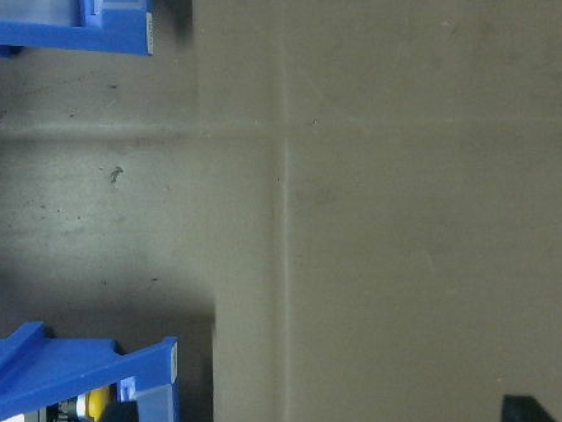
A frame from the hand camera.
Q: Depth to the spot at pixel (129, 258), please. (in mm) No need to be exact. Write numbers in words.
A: four hundred thirty-two millimetres
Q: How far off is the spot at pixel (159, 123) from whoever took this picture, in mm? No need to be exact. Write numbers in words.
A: four hundred fourteen millimetres
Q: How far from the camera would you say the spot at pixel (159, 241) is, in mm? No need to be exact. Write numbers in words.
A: four hundred thirty millimetres
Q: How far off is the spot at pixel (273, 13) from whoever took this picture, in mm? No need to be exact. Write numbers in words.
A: four hundred two millimetres
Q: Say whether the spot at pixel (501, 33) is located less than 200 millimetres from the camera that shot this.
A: no
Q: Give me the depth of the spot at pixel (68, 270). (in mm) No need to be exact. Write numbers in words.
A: four hundred thirty-three millimetres
